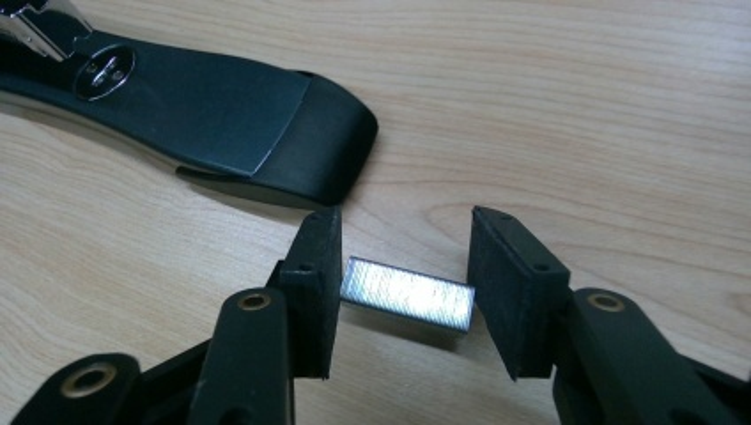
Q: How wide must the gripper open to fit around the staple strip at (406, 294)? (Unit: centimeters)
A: approximately 1 centimeter
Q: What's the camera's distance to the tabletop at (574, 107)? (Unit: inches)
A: approximately 5 inches
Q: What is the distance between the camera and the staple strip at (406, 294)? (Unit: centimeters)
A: approximately 9 centimeters
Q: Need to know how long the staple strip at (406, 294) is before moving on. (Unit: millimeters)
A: approximately 29 millimeters
